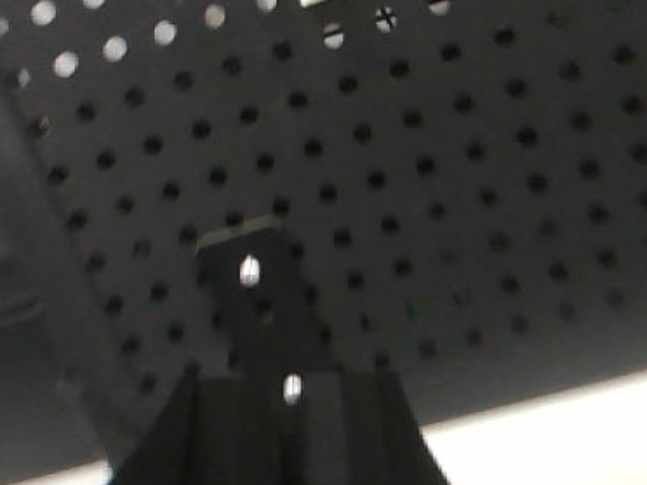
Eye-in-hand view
Question: i need the depth for the pegboard at pixel 534,150
I need it in centimeters. Round it.
Answer: 27 cm

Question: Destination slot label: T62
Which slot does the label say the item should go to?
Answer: The label says the item should go to slot T62.

Question: I'd like the distance from the camera to the point at 597,451. I need it in centimeters. Round it.
Answer: 29 cm

Question: Work out how far the point at 138,7 is from the camera's viewpoint. I need it in centimeters. Round it.
Answer: 25 cm

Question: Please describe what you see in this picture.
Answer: A dark perforated board with rows of round holes fills most of the view, with a dark gripper-like part reaching in from the bottom and a bright area at the lower right.

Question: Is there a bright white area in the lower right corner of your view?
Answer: Yes, there is.

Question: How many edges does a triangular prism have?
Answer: A triangular prism has nine edges.

Question: Does the camera see the point at 197,391 at a greater distance than the point at 529,73? Reply YES or NO.
Answer: NO

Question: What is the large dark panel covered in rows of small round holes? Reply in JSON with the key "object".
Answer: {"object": "pegboard"}

